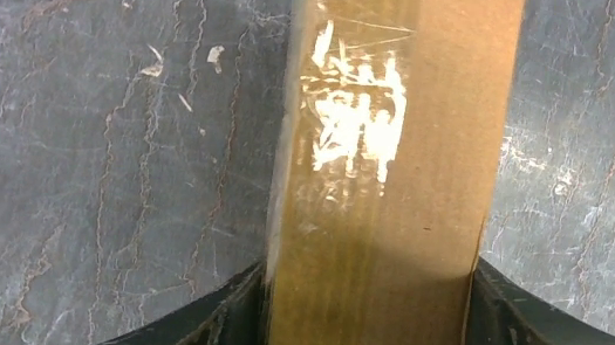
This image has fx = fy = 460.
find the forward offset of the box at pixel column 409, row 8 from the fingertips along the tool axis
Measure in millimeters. 22mm
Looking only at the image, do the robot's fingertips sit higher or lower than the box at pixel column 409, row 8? Lower
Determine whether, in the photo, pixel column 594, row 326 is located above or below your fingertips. Below
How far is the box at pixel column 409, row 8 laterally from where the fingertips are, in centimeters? Right: 1cm
